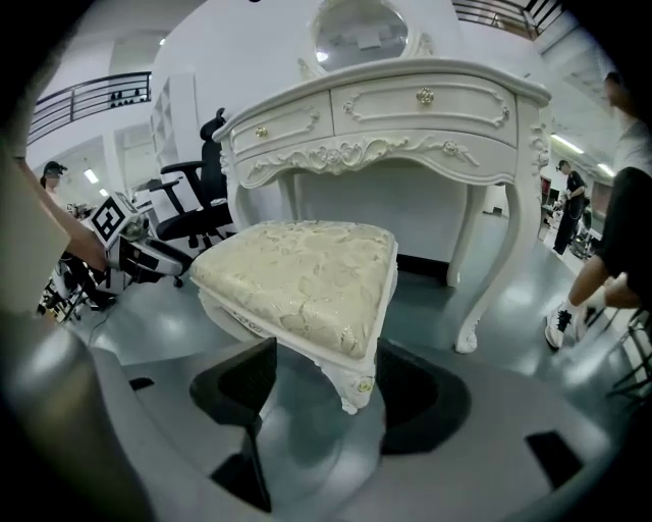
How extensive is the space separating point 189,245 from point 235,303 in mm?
1070

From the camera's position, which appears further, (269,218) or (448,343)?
(269,218)

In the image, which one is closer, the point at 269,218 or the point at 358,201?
the point at 358,201

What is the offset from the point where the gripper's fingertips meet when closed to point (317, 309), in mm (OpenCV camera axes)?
(-1, -11, 35)

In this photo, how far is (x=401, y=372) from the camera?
61 mm

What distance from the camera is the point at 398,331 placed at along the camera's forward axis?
54.1 cm

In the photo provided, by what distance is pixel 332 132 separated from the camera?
0.30 metres

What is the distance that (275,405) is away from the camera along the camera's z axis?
34.7 cm

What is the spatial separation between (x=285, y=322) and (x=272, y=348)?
6.7cm

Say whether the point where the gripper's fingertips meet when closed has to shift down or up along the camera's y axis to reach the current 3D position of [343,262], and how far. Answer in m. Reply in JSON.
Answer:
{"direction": "up", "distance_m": 0.056}

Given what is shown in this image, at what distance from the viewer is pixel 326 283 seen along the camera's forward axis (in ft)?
0.55

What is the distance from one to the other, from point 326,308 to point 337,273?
4.8 cm

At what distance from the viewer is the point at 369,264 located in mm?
192

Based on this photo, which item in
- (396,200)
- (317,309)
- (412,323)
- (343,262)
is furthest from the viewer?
(396,200)

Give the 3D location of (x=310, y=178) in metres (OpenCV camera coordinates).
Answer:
(-0.086, -0.485, 0.801)

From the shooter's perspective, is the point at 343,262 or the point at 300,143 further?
the point at 300,143

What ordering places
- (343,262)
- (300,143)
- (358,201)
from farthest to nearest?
(358,201) → (300,143) → (343,262)

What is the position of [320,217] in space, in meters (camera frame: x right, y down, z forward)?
(-0.031, -0.287, 0.910)

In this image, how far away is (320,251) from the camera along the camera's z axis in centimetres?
21.8

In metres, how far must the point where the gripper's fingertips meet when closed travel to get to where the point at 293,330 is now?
0.05

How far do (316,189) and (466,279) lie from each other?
0.97 m

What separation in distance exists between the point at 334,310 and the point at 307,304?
0.03 meters

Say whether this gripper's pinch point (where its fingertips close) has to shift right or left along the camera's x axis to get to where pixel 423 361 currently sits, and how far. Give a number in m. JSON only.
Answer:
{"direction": "right", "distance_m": 0.050}

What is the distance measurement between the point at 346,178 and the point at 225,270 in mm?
723

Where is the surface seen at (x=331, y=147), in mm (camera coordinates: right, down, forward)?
(15, -278, 313)

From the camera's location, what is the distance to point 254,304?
0.543 feet

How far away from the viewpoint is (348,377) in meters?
0.14
